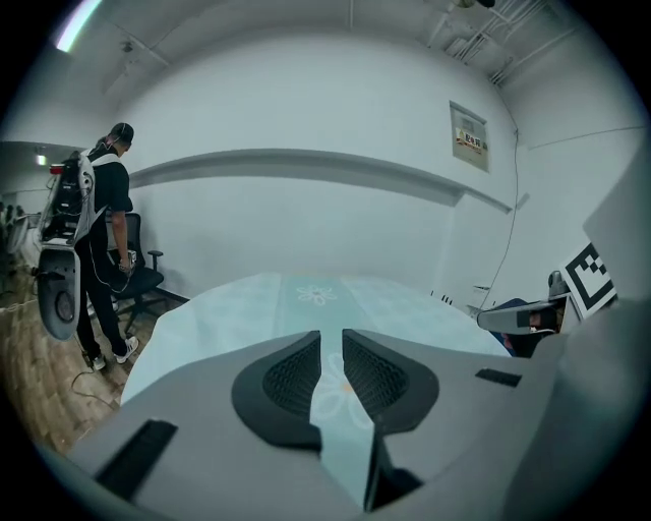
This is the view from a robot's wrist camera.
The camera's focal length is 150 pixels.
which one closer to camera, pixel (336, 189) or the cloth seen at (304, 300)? The cloth seen at (304, 300) is nearer.
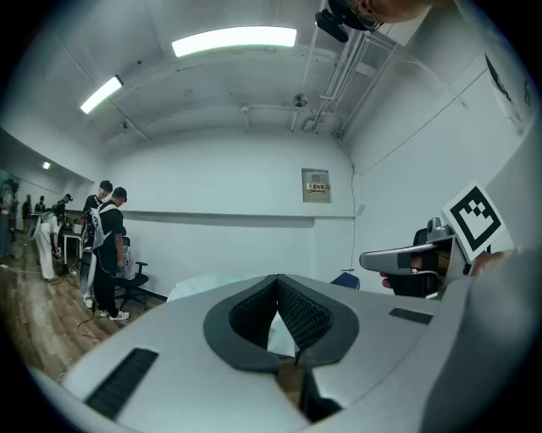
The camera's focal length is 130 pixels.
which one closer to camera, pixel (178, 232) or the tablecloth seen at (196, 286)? The tablecloth seen at (196, 286) is nearer.
